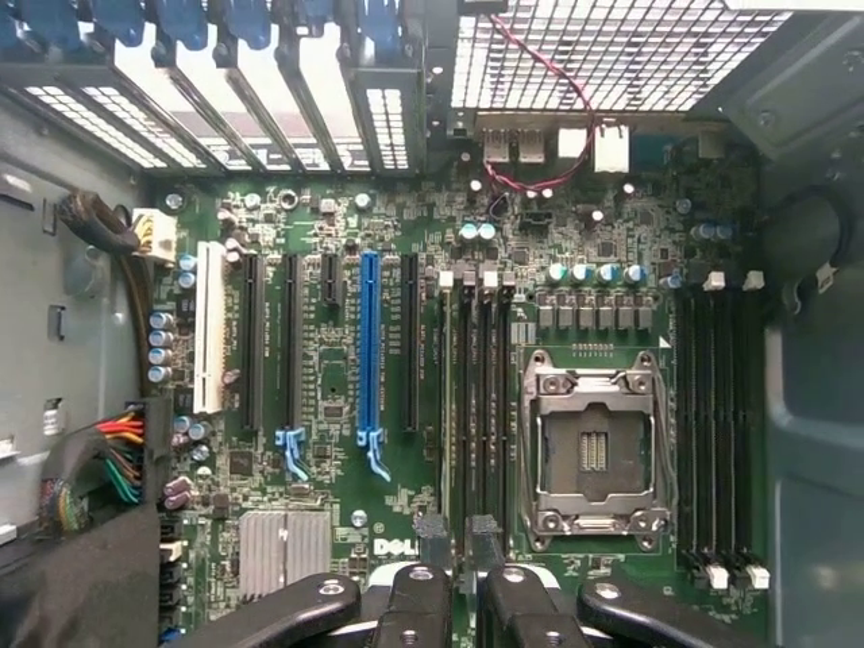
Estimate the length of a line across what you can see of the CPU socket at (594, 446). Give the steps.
Real span ≈ 8.4 cm
Endpoints: (594, 370), (594, 533)
Span in pixels = 533 - 370 = 163 px
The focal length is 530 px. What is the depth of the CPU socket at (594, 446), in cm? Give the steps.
Distance = focal length * real span / span in pixels = 530 * 8.4 / 163 = 27.3 cm
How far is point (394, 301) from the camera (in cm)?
28.1
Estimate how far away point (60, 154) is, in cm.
22.0
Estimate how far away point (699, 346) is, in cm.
27.8
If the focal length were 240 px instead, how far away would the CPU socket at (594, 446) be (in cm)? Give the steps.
Distance = focal length * real span / span in pixels = 240 * 8.4 / 163 = 12.4 cm
